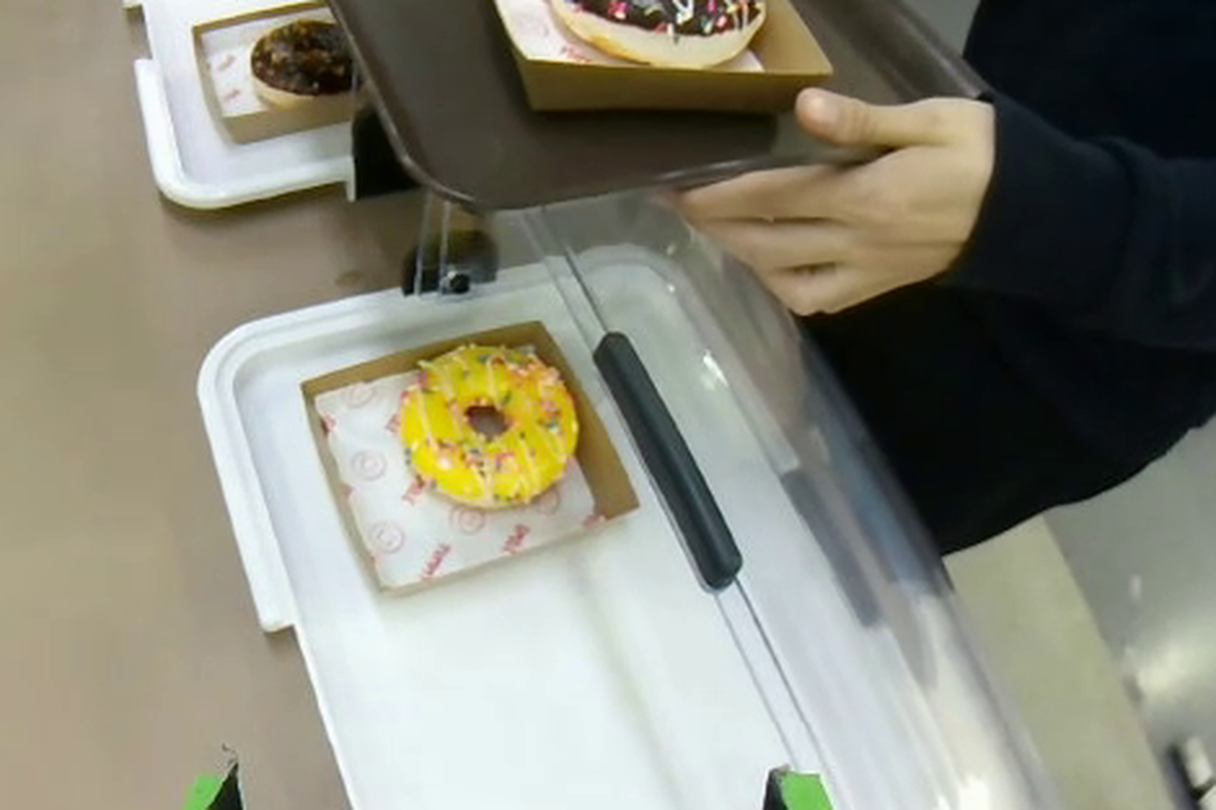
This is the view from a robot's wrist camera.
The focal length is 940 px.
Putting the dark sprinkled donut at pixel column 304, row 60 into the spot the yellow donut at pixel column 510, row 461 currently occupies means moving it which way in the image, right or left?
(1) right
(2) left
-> 1
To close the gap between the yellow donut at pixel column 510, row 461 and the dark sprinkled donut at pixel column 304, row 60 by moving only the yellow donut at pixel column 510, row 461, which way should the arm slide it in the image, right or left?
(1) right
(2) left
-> 2
